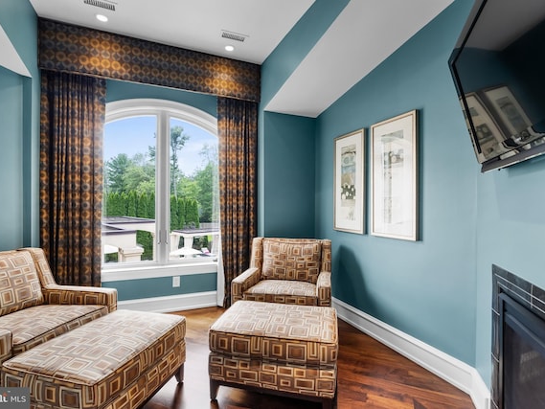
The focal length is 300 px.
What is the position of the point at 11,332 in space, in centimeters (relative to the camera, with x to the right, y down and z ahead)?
(-135, 66, 156)

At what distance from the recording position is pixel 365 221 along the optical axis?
2900 millimetres

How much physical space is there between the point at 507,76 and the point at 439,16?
144cm

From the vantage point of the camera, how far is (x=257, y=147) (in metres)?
3.67

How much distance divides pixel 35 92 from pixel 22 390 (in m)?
2.43

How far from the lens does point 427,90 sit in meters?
2.24

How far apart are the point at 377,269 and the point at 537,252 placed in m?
1.62

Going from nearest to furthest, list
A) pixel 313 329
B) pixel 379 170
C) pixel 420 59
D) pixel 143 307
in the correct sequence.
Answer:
pixel 313 329, pixel 420 59, pixel 379 170, pixel 143 307

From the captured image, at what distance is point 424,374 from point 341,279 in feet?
4.04

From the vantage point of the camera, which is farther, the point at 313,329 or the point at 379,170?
the point at 379,170

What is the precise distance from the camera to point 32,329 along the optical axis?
1.76 m

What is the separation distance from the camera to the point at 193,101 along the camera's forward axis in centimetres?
353

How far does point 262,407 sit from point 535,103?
1.94 metres

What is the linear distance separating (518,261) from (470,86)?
0.79 meters

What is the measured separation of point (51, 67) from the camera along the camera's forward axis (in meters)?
2.72

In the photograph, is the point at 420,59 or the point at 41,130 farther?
the point at 41,130

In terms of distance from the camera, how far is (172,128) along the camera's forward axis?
3532mm

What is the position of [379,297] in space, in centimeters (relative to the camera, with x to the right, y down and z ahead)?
(95, 82, 271)

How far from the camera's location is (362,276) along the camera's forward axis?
294cm

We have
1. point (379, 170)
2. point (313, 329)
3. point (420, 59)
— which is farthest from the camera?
point (379, 170)

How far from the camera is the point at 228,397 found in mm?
1901

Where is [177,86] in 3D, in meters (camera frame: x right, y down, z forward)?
(-1.00, -1.24, 3.19)

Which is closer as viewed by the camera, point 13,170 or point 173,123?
point 13,170
